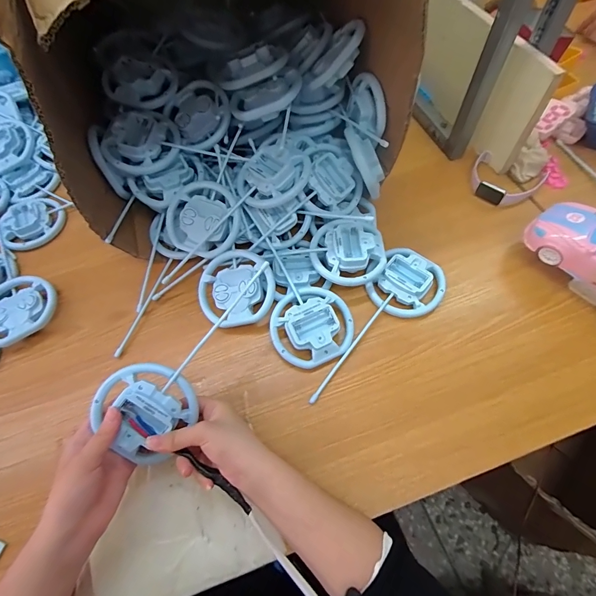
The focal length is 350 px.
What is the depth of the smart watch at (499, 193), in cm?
53.6
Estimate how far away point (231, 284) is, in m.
0.442
